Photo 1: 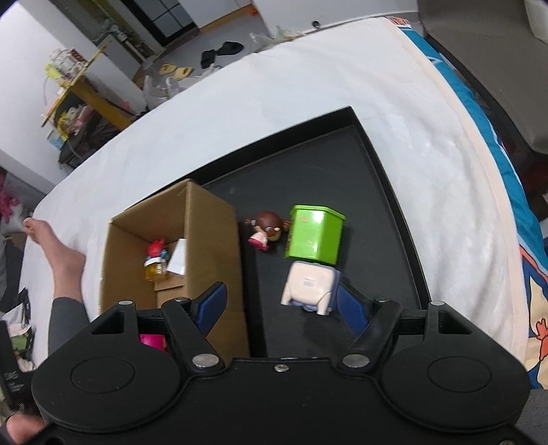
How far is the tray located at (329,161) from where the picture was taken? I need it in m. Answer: about 0.289 m
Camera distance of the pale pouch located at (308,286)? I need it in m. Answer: about 0.207 m
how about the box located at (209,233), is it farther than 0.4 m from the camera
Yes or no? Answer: no
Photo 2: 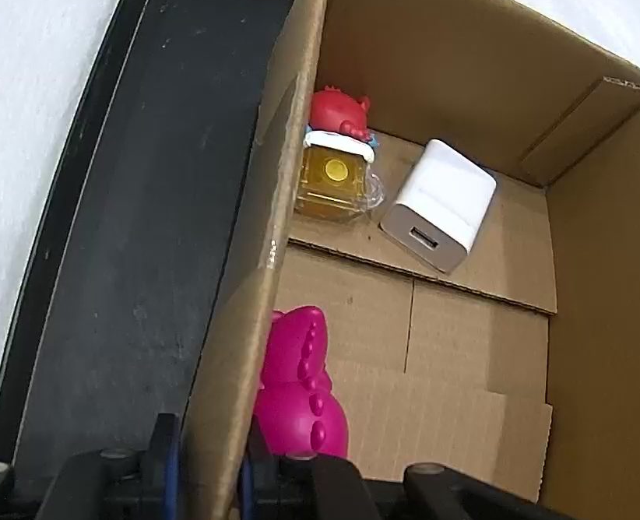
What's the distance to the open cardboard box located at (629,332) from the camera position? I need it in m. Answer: about 0.204 m
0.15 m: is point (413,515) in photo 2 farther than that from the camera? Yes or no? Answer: no
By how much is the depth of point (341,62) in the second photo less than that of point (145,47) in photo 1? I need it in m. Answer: 1.855 m
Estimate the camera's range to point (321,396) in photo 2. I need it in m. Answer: about 0.174 m
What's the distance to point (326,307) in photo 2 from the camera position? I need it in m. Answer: about 0.224 m
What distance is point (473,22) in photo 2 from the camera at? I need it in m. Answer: about 0.201 m
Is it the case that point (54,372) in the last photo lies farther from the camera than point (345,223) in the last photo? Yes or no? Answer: no
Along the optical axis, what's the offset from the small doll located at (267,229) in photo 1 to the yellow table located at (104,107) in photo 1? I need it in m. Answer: about 0.701 m
